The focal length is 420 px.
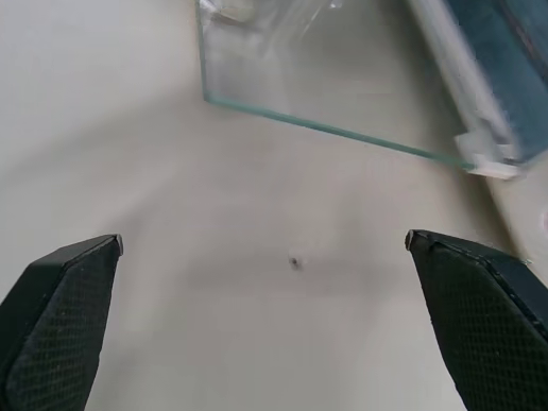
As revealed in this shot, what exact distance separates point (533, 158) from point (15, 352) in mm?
207

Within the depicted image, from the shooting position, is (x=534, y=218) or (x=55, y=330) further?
(x=534, y=218)

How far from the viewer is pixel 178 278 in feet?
0.414

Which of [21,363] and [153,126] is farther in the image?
[153,126]

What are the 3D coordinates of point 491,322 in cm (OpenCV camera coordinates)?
(3.6, 2.0, 7.2)

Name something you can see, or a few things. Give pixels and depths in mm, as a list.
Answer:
- door [288, 53]: 217 mm

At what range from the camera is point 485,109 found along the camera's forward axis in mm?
198

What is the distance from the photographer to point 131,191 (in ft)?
0.458

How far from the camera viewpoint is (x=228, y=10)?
0.683 feet

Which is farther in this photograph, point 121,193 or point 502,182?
point 502,182

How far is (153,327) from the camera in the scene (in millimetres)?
108

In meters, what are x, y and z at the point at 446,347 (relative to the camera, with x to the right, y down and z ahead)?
(0.035, 0.029, 0.087)

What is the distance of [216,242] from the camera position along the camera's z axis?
143 millimetres

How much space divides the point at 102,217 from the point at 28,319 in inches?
2.83

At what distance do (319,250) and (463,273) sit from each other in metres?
0.079

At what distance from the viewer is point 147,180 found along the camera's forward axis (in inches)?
5.73

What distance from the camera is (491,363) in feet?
0.236

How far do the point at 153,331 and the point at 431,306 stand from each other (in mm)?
68
